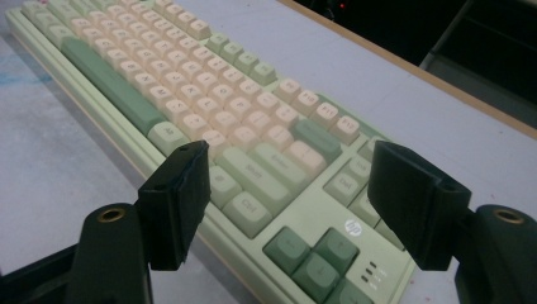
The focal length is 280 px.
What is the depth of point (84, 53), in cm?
20.8
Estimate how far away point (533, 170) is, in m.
0.294
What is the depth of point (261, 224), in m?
0.146
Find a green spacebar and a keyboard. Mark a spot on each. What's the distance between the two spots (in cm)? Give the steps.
Green spacebar: pixel (117, 89), depth ≈ 18.8 cm
Keyboard: pixel (166, 82), depth ≈ 20.7 cm
Difference across the image ≈ 2.9 cm
Depth difference = 20.7 - 18.8 = 1.9 cm
Total distance = √(difference across the image² + depth difference²) = √(2.9² + 1.9²) = 3.5 cm
